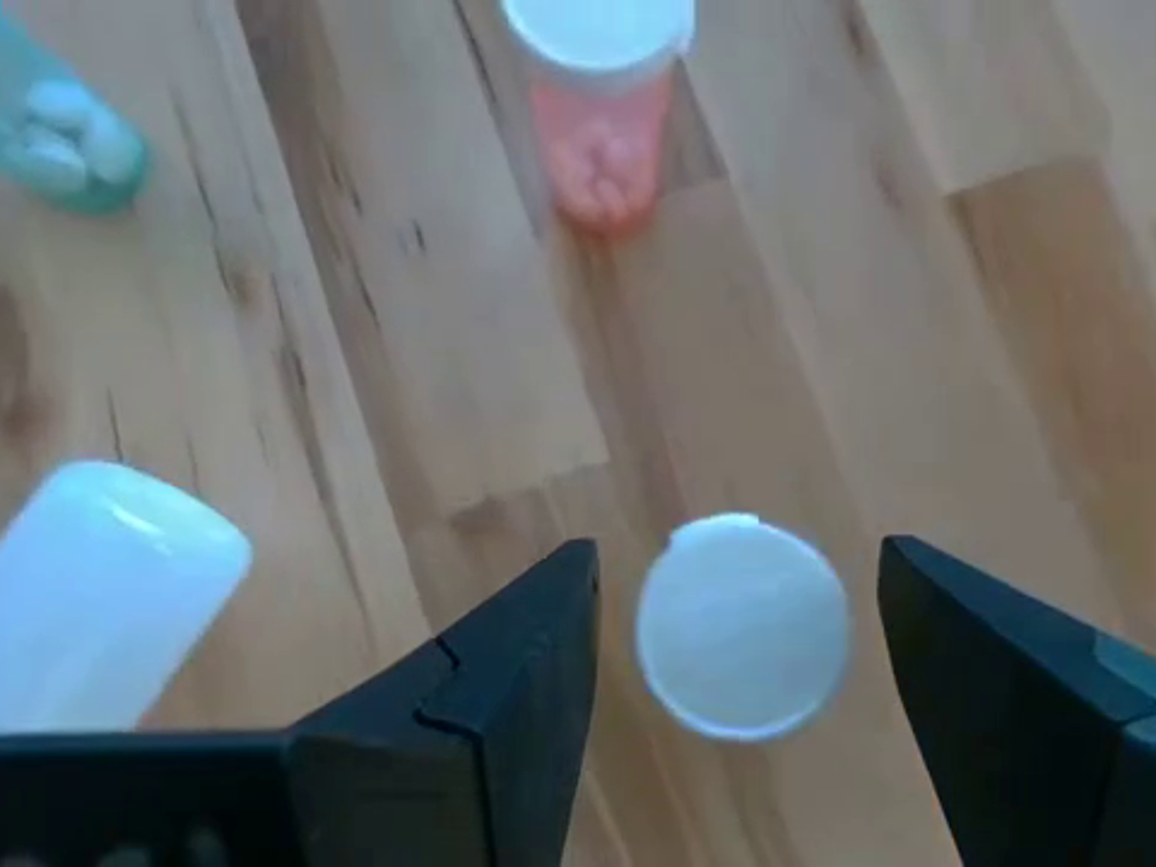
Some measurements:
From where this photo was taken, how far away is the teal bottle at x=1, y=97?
About 12.8 cm
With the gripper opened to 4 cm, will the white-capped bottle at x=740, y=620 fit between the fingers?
Yes
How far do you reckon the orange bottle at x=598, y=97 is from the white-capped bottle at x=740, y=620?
About 7.6 cm
